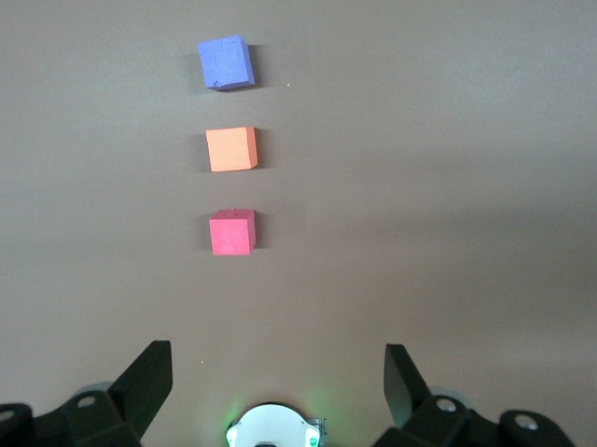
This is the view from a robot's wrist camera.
Prompt: Give me the range from the camera to the pinkish-red cube at (231, 233).
Response: I'd say 22.0 inches.

Prompt: Width of the pinkish-red cube at (231, 233) greater than 2 inches?
Response: yes

Prompt: In this picture, how far from the camera is the purple-blue cube at (226, 63)?
Response: Approximately 19.4 inches.

Prompt: I'd like the distance from the camera to the orange block.
Response: Approximately 20.4 inches.

